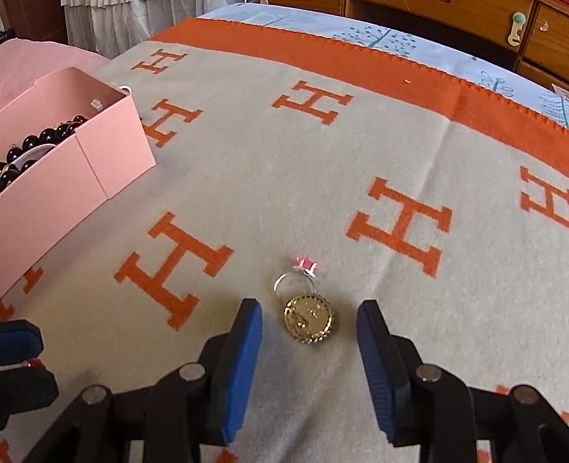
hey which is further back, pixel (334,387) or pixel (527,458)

Pixel (334,387)

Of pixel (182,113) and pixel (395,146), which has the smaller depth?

Pixel (395,146)

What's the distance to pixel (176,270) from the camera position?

144 millimeters

